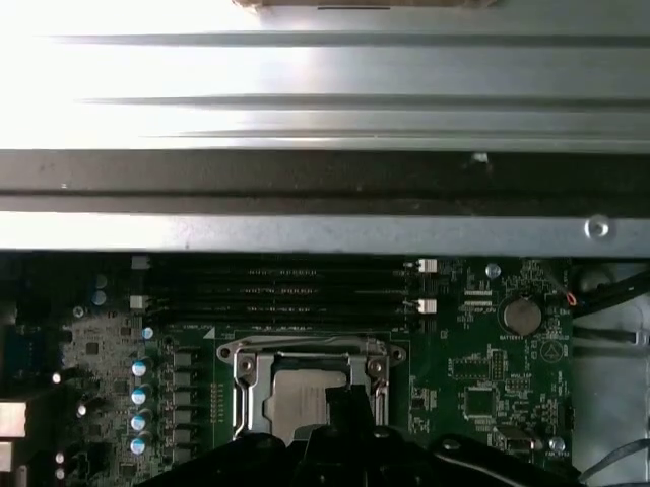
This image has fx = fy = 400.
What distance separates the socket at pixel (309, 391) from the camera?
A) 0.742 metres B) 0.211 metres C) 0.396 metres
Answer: B
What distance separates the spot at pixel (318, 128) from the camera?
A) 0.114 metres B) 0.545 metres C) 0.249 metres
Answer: C
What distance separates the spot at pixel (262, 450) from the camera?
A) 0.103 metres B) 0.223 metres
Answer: A
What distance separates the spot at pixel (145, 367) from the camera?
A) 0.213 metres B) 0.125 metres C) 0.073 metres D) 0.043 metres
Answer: A
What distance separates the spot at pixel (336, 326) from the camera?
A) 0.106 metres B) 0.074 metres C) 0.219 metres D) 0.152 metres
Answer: C
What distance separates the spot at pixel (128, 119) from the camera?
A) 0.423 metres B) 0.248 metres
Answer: B
